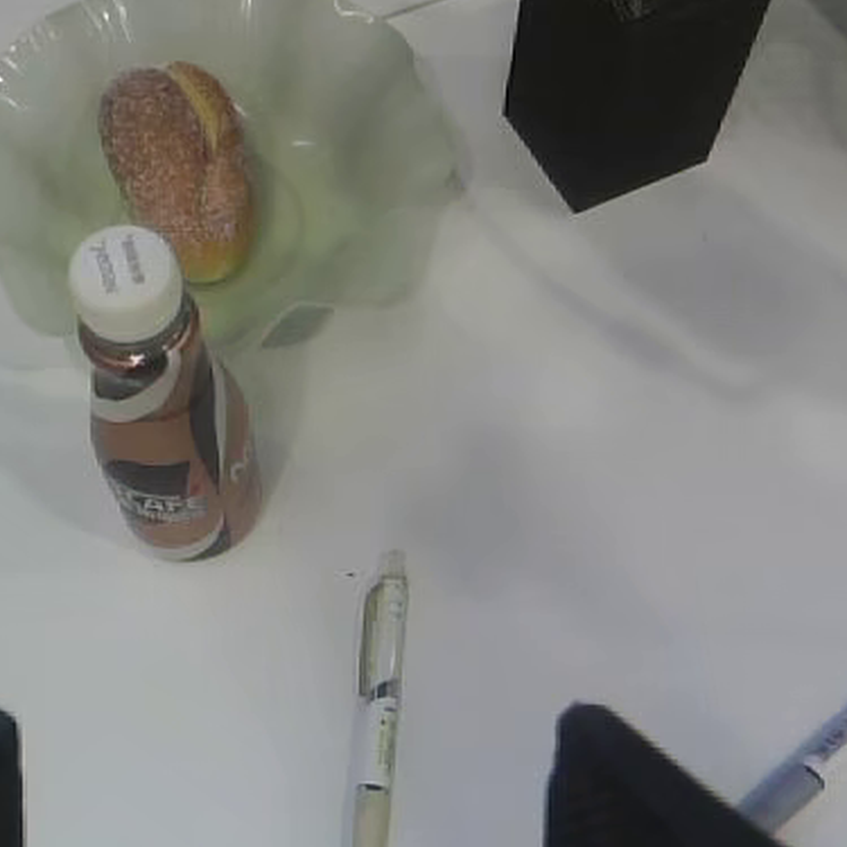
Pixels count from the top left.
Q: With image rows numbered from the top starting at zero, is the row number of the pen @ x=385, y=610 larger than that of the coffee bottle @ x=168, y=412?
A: yes
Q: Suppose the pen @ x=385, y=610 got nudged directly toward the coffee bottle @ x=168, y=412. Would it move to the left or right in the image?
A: left
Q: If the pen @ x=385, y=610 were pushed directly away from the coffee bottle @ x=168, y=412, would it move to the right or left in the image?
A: right
